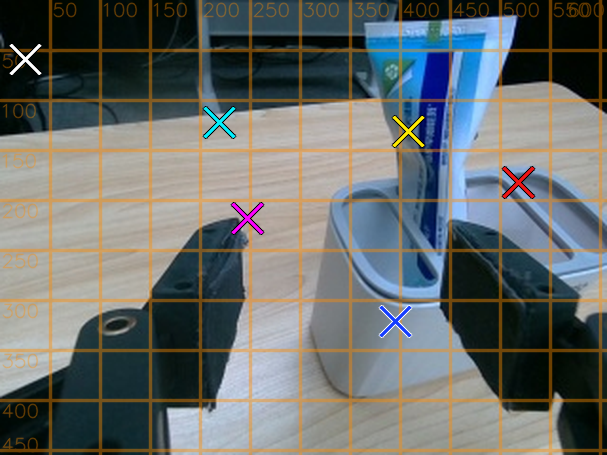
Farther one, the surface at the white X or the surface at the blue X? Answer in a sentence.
My answer is the surface at the white X.
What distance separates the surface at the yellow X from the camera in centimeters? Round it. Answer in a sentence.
I'd estimate 18 cm.
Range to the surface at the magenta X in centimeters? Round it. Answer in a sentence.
I'd say 35 cm.
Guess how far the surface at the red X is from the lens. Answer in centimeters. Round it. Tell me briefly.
Roughly 25 cm.
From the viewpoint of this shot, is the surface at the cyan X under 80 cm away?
yes
